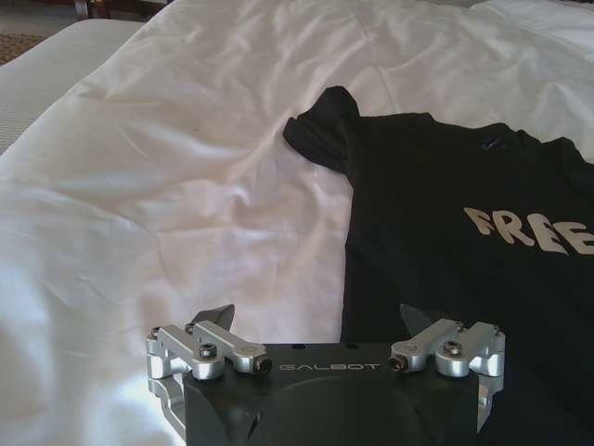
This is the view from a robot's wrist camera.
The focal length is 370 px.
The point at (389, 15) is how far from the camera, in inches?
The depth is 42.2 inches.
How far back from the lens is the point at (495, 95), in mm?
It's roughly 663 millimeters from the lens.
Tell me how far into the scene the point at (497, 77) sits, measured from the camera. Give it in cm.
It's roughly 74.3 centimeters from the lens.
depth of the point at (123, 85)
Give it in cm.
It's roughly 48.1 centimeters from the lens.
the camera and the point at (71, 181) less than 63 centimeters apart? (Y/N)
Y
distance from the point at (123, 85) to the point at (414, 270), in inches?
About 17.1 inches apart.
